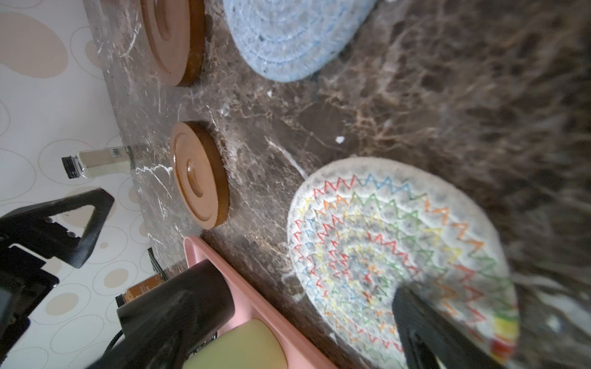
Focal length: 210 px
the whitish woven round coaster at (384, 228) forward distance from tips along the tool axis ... 1.0 centimeters.
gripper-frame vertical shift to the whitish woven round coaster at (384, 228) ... Up 3.1 centimeters.
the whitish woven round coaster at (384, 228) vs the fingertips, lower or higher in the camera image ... Higher.
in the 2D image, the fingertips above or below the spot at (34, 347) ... Above.
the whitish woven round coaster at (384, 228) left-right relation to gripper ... Right.
